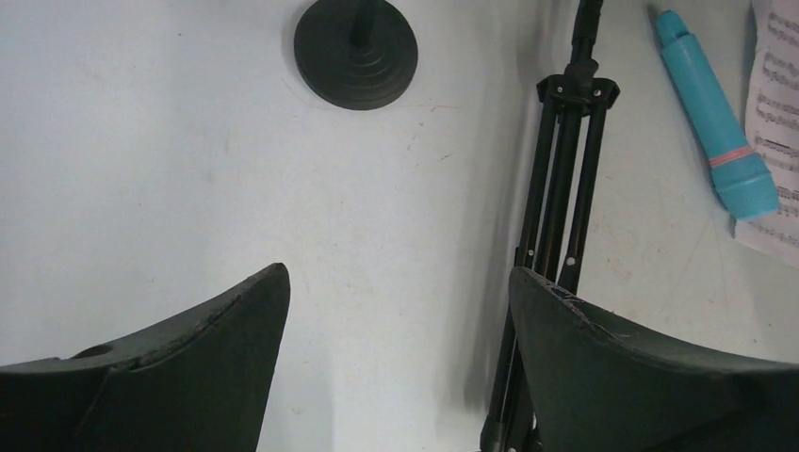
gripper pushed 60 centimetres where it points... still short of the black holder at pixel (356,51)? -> No
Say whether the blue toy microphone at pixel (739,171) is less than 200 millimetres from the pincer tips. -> No
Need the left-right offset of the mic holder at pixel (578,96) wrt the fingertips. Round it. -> 0.16 metres right
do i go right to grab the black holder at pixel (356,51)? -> No
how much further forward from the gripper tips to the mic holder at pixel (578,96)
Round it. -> About 0.23 metres
